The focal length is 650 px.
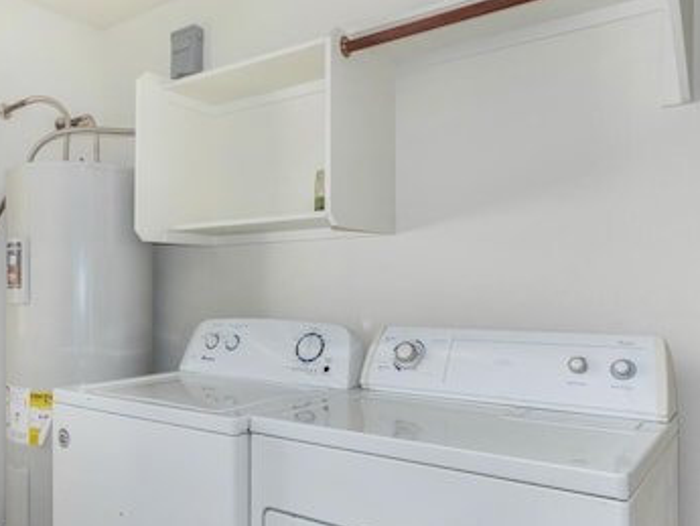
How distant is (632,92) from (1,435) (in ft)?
7.76

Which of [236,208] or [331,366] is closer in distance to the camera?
[331,366]

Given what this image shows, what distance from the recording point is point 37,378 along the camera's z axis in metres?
2.06

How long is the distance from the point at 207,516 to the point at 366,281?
36.8 inches

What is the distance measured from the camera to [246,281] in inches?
90.7

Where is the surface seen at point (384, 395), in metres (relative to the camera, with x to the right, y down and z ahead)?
(0.08, 0.35, 1.74)

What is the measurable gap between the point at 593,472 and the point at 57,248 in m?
1.76

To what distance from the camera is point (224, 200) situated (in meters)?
2.37

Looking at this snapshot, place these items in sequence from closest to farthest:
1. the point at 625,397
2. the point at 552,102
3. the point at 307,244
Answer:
the point at 625,397
the point at 552,102
the point at 307,244

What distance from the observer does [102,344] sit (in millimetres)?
2140

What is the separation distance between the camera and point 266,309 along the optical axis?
225 cm

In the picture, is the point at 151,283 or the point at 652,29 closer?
the point at 652,29

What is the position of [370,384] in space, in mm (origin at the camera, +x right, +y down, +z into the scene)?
(47, 334, 1783)

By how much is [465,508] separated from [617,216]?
36.1 inches

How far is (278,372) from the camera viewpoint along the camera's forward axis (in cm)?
194

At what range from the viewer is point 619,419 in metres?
1.45

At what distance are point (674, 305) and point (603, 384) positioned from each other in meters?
0.29

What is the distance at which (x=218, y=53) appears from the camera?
96.4 inches

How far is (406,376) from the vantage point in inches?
68.8

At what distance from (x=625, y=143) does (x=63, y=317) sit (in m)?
1.74

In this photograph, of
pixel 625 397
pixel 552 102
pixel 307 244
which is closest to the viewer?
pixel 625 397

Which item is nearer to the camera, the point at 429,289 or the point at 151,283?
the point at 429,289

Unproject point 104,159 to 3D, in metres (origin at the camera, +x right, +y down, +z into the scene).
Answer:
(-1.06, -0.45, 2.67)
